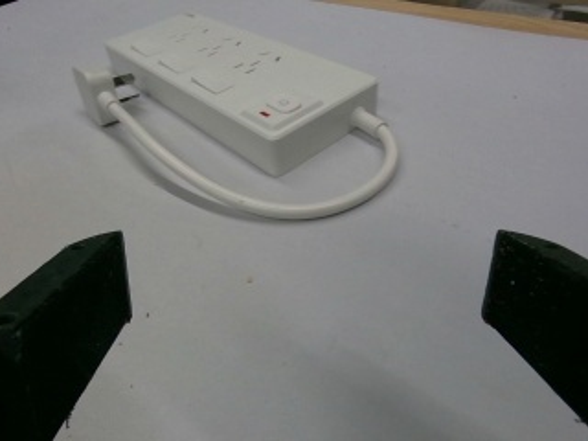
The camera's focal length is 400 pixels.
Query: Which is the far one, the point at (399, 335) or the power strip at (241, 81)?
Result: the power strip at (241, 81)
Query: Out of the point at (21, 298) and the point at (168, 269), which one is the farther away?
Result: the point at (168, 269)
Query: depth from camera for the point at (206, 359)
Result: approx. 144 millimeters
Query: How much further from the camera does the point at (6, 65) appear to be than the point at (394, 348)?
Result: approx. 215 millimeters
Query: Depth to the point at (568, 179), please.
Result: approx. 203 millimeters
